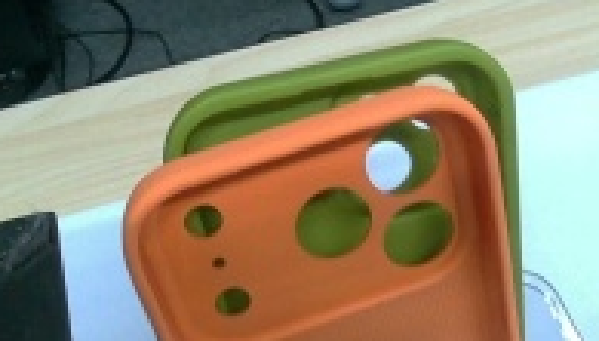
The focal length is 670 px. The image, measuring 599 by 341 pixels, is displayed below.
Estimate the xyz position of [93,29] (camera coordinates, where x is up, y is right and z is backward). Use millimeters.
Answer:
(304, -442, -1468)

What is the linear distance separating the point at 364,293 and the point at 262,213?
31 millimetres

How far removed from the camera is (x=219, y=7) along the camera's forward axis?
1478mm

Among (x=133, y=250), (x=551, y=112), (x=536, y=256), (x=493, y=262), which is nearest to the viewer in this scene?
(x=133, y=250)

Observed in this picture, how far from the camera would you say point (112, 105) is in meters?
0.350

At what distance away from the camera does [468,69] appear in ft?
0.451

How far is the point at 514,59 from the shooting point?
36.4 centimetres

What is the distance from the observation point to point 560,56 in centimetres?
36.3

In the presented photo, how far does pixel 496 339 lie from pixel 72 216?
0.677ft

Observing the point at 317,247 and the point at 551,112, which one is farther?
the point at 551,112

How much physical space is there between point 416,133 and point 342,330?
0.046 metres

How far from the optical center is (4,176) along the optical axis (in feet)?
1.087

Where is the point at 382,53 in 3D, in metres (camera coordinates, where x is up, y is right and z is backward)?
(0.023, 0.017, -0.134)

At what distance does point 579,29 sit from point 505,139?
0.883ft

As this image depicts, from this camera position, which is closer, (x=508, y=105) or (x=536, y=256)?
(x=508, y=105)

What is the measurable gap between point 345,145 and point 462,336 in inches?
2.26

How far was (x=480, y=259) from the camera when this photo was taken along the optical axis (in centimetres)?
14.8

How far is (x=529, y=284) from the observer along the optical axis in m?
0.258

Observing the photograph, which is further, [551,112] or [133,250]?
[551,112]

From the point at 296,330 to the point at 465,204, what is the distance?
4.6cm

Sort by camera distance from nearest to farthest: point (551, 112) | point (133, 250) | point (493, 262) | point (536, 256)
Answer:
point (133, 250) → point (493, 262) → point (536, 256) → point (551, 112)

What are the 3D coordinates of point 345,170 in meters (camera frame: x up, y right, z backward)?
(0.000, 0.009, -0.132)

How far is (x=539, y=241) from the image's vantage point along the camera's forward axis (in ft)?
0.886
